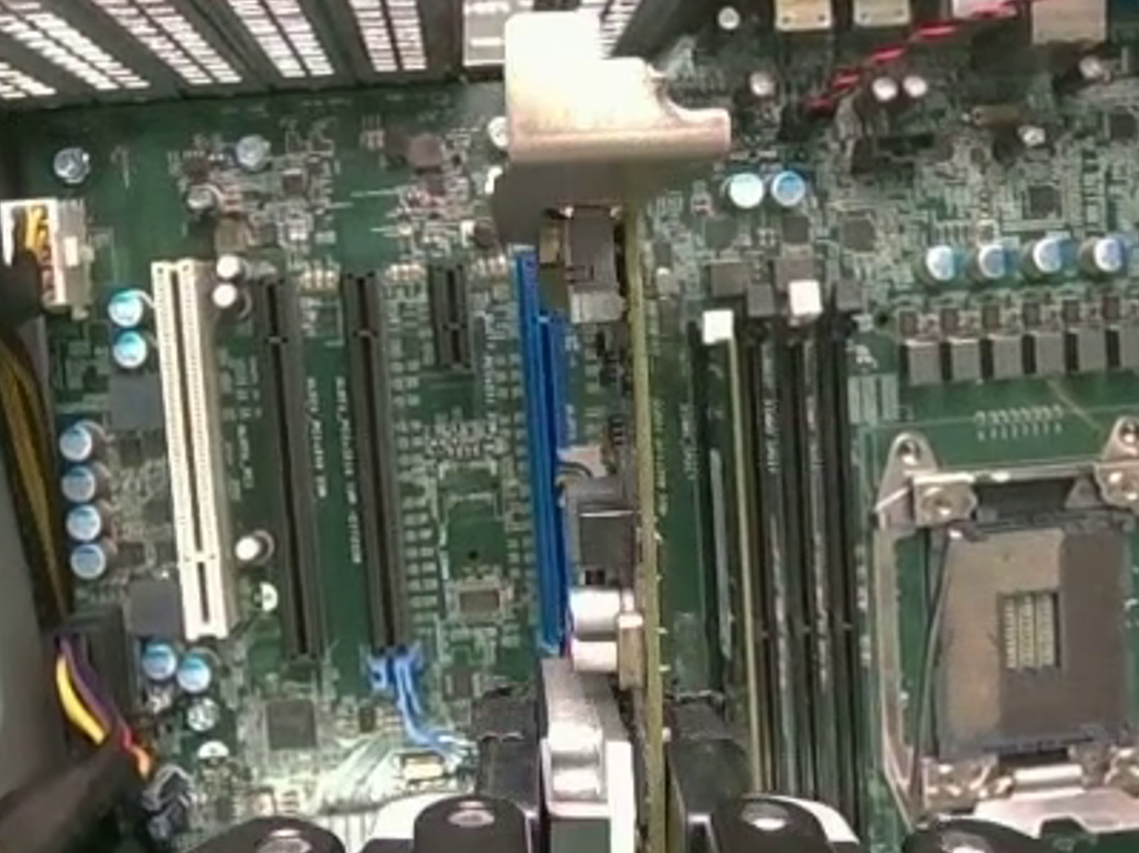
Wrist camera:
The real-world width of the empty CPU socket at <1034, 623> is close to 0.046 m.
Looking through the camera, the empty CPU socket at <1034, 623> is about 0.275 m away.
